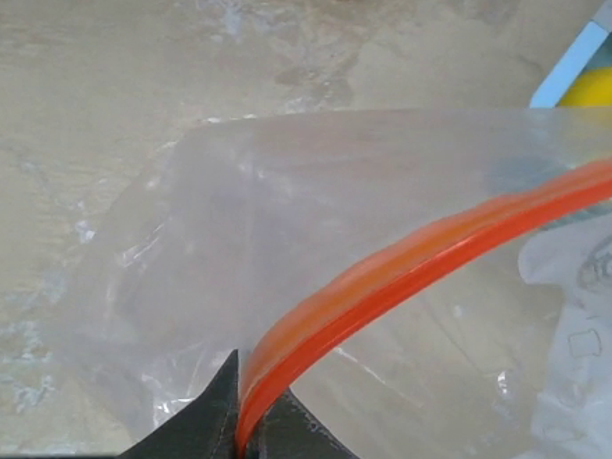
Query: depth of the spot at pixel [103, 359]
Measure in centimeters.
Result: 29.7 cm
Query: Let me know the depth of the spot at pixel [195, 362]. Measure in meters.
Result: 0.310 m
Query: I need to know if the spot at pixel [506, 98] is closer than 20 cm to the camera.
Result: No
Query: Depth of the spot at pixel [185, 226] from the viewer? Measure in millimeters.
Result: 335 mm
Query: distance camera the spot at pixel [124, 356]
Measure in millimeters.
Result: 301 mm
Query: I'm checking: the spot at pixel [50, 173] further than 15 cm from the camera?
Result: Yes
